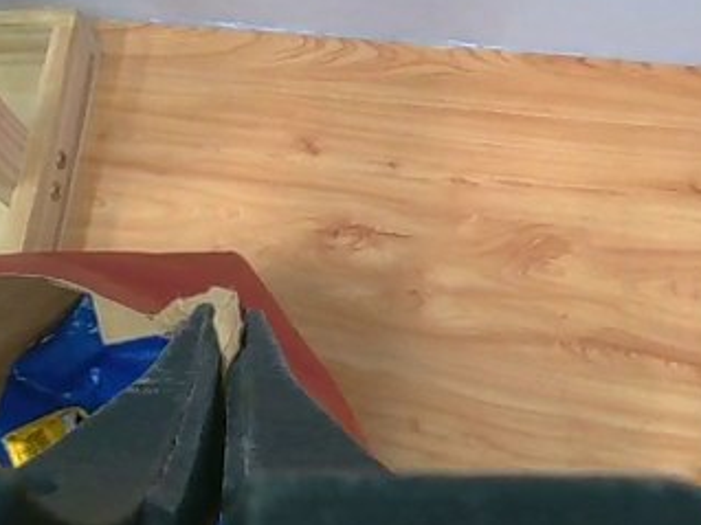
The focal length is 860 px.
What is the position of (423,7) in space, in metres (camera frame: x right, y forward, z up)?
(0.047, 0.560, 0.168)

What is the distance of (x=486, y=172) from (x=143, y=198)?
0.751 ft

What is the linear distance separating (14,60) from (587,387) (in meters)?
0.45

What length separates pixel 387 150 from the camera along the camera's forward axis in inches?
22.47

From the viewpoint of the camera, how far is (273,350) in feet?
0.39

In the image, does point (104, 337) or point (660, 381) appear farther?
point (660, 381)

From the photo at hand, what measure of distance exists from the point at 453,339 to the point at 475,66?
0.19 meters

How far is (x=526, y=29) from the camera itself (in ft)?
1.85

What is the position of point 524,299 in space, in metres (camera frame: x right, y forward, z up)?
(0.103, 0.529, -0.022)

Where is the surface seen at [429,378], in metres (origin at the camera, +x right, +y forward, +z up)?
(0.046, 0.517, -0.068)

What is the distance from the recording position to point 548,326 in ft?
1.71

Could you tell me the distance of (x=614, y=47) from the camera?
1.866 feet

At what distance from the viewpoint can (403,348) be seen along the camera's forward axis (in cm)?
52.5

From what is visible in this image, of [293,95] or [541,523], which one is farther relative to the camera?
[293,95]

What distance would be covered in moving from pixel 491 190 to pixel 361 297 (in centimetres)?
10.9

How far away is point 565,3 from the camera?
536 millimetres

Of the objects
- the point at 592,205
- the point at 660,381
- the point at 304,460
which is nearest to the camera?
the point at 304,460

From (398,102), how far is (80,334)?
0.890 feet

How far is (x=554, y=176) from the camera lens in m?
0.56

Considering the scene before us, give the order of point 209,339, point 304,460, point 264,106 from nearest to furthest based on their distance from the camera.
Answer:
point 304,460 → point 209,339 → point 264,106

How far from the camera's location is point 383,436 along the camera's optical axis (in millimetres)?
508

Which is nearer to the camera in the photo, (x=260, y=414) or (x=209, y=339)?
(x=260, y=414)

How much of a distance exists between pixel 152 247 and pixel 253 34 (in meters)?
0.17
